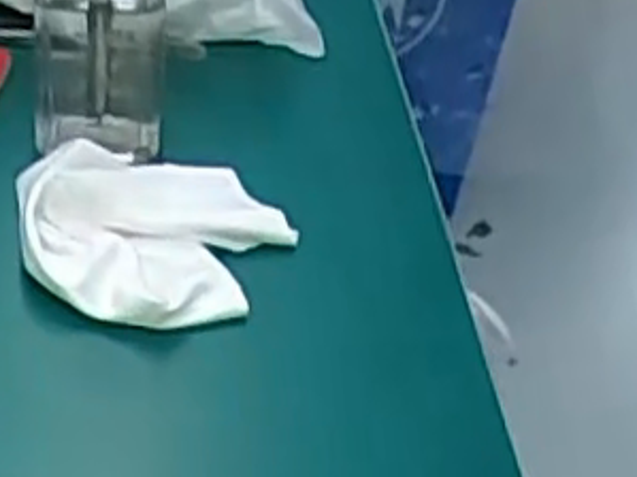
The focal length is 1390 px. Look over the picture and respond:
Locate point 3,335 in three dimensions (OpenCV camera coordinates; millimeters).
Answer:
(-115, 36, 502)

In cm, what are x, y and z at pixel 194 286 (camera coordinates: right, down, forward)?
(-4.6, 1.8, 51.4)

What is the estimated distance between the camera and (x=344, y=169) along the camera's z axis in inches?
24.21

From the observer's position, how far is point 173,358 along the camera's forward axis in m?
0.51

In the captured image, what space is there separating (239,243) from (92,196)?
6.1 cm

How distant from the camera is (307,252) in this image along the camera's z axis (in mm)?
557

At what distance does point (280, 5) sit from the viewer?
0.67 m

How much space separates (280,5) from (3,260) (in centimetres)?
21.7

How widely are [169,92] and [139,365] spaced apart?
148 millimetres

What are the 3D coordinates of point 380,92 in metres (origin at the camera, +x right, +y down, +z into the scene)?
(0.029, -0.070, 0.670)

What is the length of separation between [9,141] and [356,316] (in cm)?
16.0

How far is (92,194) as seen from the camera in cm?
53.1

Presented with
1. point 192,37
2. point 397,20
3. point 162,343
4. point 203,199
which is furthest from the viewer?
point 397,20

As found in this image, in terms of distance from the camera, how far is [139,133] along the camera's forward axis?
581 millimetres

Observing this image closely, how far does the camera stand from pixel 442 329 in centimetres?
54.5

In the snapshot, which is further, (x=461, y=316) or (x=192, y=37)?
(x=192, y=37)

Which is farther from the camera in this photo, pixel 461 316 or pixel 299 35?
pixel 299 35

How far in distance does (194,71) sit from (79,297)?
172 mm

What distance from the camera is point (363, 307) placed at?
1.772 feet

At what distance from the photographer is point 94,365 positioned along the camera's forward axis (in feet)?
1.64

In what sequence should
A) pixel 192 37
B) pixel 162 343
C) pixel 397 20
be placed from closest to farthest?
pixel 162 343 → pixel 192 37 → pixel 397 20

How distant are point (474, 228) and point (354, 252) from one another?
4.023ft

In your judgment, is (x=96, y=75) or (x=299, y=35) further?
(x=299, y=35)
